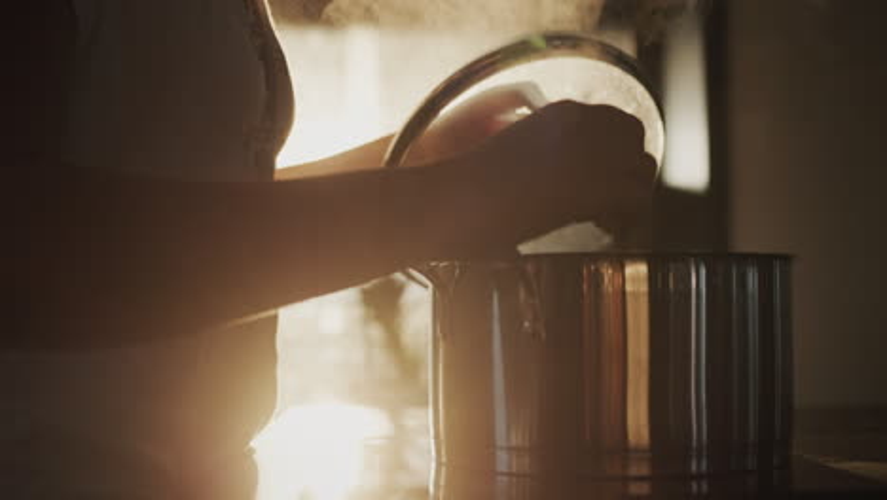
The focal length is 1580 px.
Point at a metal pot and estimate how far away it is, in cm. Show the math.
Position in the image: (615, 364)
Opposite edges: (433, 368), (789, 360)
Size in pixels = √((789 − 433)² + (368 − 360)²) = 356 px
Actual size ≈ 23.5 cm
Distance from the camera = focal length × actual size / size in pixels = 1580 × 23.5 / 356 = 104.3 cm
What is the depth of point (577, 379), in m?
1.035
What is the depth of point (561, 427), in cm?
103.7
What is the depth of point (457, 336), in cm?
107.8
